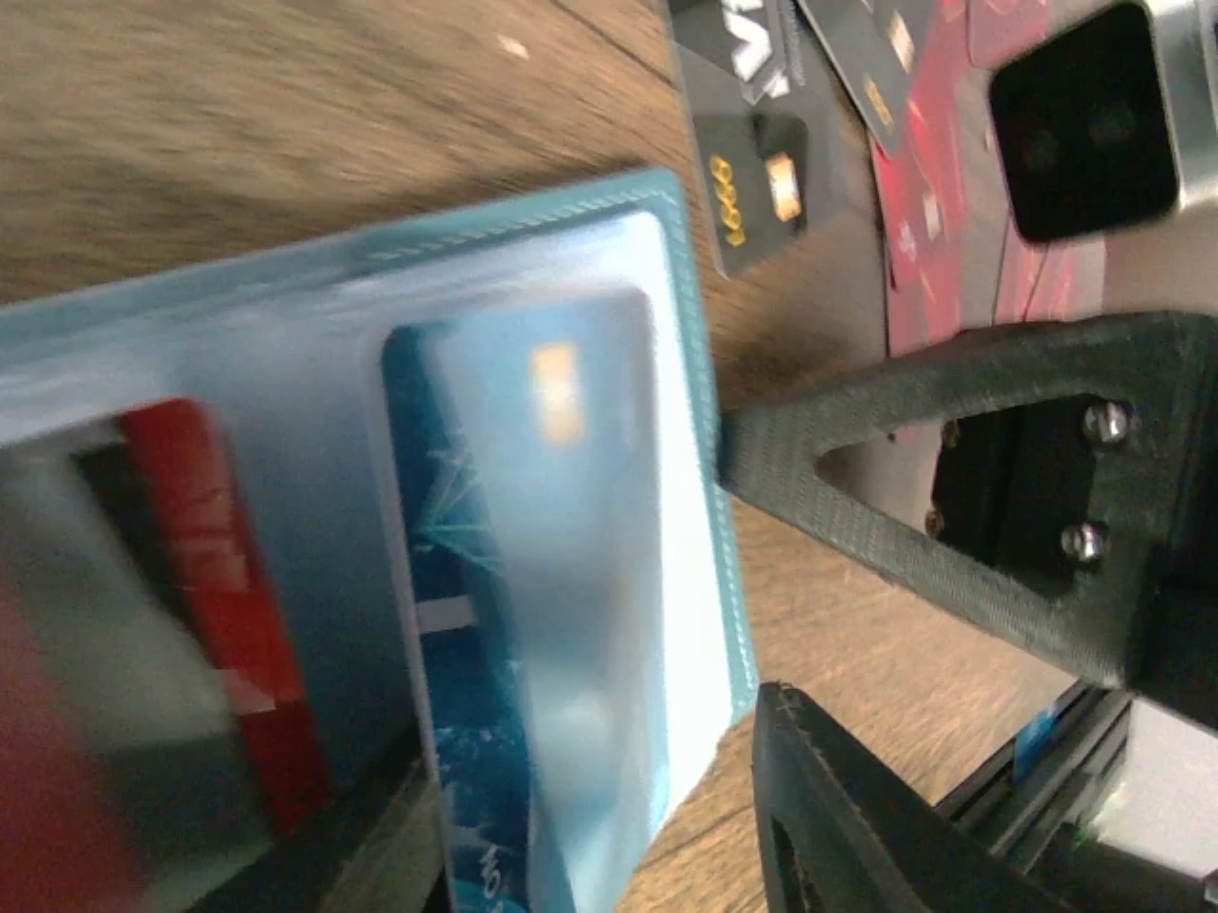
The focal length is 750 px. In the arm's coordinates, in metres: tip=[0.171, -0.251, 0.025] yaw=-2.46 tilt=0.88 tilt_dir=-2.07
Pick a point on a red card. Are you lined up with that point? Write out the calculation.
Red card: at (1003, 37)
Spot straight below the gripper: (514, 688)
Error right in the picture ~ 0.207 m
Error up in the picture ~ 0.150 m
Picture right, in the arm's axes = (cos(yaw), sin(yaw)) = (cos(-2.46), sin(-2.46)) = (-0.777, -0.630)
Picture up, in the arm's axes = (-sin(yaw), cos(yaw)) = (0.630, -0.777)
Move = error right * picture right + error up * picture up = 0.207 * (-0.777, -0.630) + 0.150 * (0.630, -0.777) = (-0.066, -0.247) m
New position = tip + move = (0.171, -0.251) + (-0.066, -0.247) = (0.105, -0.498) m
Length of the move = sqrt((-0.066)**2 + (-0.247)**2) = 0.256 m
Lined up (within 0.02 m)? 0.256 >= 0.02, so no
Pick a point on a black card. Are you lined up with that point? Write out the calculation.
Black card: at (754, 71)
Spot straight below the gripper: (514, 688)
Error right in the picture ~ 0.060 m
Error up in the picture ~ 0.101 m
Picture right, in the arm's axes = (cos(yaw), sin(yaw)) = (cos(-2.46), sin(-2.46)) = (-0.777, -0.630)
Picture up, in the arm's axes = (-sin(yaw), cos(yaw)) = (0.630, -0.777)
Move = error right * picture right + error up * picture up = 0.060 * (-0.777, -0.630) + 0.101 * (0.630, -0.777) = (0.017, -0.116) m
New position = tip + move = (0.171, -0.251) + (0.017, -0.116) = (0.188, -0.367) m
Length of the move = sqrt(0.017**2 + (-0.116)**2) = 0.117 m
Lined up (within 0.02 m)? 0.117 >= 0.02, so no
